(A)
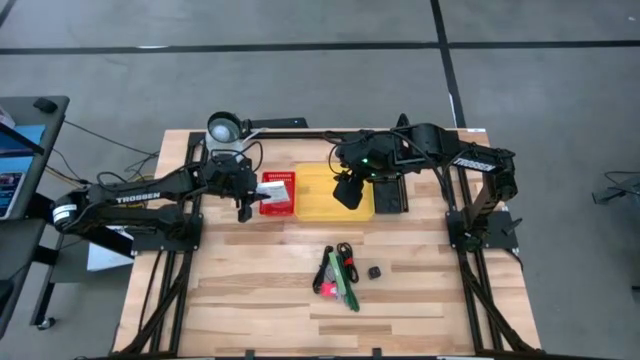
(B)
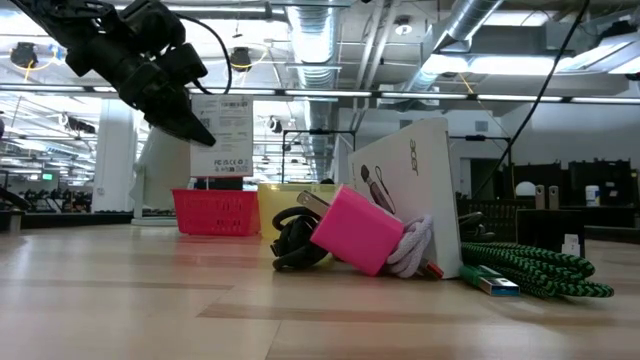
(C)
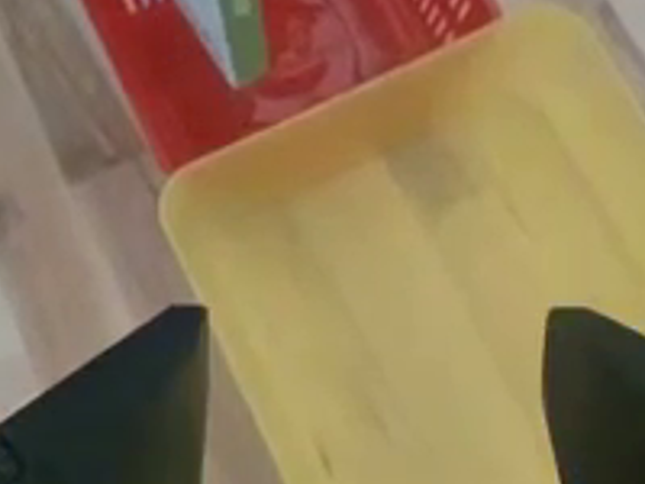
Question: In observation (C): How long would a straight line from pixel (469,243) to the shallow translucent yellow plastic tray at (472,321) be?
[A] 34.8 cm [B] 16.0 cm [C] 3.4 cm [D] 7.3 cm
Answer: C

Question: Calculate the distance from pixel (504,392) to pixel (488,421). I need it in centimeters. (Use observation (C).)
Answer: 1.4 cm

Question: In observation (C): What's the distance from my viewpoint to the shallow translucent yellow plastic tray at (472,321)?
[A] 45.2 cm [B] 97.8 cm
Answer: A

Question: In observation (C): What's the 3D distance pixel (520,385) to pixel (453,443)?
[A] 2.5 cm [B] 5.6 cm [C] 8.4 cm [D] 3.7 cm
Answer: D

